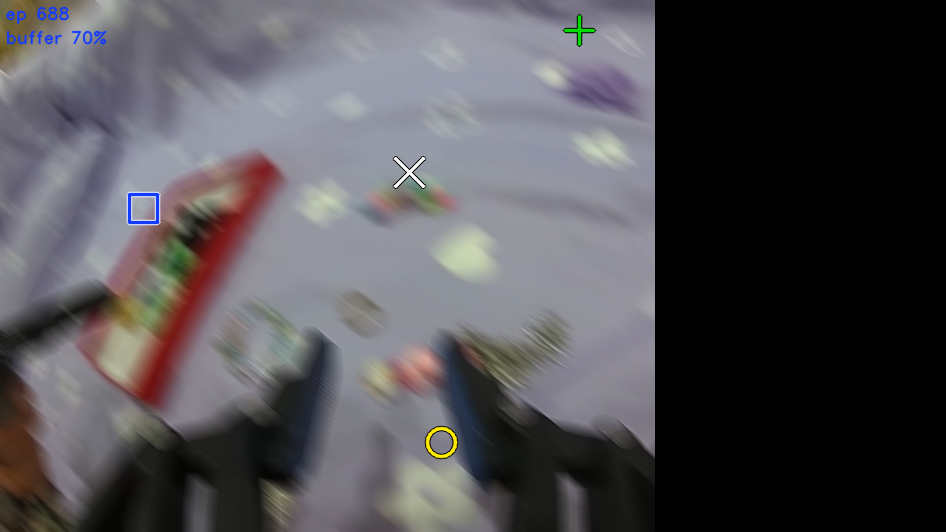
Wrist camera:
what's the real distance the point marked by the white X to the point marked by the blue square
49.4 cm.

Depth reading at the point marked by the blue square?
56.4 cm.

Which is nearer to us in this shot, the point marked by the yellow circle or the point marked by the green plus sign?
The point marked by the yellow circle.

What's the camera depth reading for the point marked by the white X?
28.0 cm.

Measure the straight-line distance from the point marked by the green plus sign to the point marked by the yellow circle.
47.0 cm.

